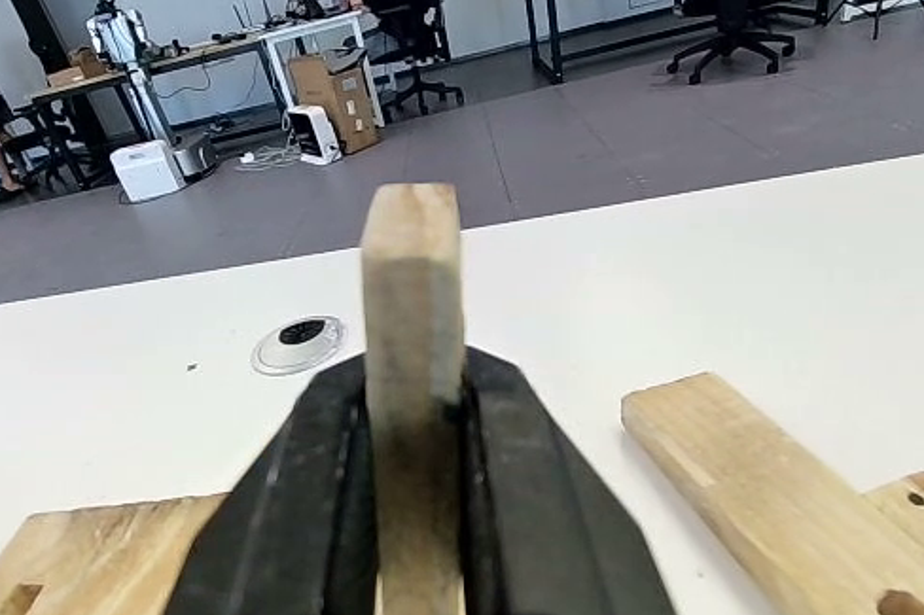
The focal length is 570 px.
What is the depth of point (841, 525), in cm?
15.7
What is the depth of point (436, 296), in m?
0.070
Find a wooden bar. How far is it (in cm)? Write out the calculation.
Location: (413, 311)
Opposite edges: (371, 447), (456, 444)
Apparent size = √((456 - 371)² + (447 - 444)²) = 85 px
True size ≈ 1.1 cm
Distance = focal length · true size / apparent size = 570 · 1.1 / 85 = 7.4 cm
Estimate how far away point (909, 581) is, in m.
0.141
